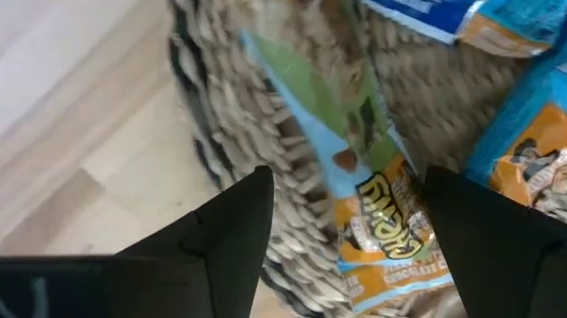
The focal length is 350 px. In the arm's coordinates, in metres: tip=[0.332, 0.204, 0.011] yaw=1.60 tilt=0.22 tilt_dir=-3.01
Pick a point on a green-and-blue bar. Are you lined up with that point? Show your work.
Green-and-blue bar: at (372, 191)
Spot straight below the gripper: (358, 183)
Offset right in the picture ≈ 0.004 m
Offset up in the picture ≈ 0.000 m
Picture right, in the arm's axes = (cos(yaw), sin(yaw)) = (cos(1.60), sin(1.60)) = (-0.029, 1.000)
Picture up, in the arm's axes = (-sin(yaw), cos(yaw)) = (-1.000, -0.029)
Move = offset right · picture right + offset up · picture up = 0.004 · (-0.029, 1.000) + 0.000 · (-1.000, -0.029) = (0.000, 0.004) m
Target = tip + move = (0.332, 0.204) + (0.000, 0.004) = (0.332, 0.208) m
Distance to move = √(0.000² + 0.004²) = 0.004 m
Lined up (within 0.02 m)? 0.004 < 0.02, so yes
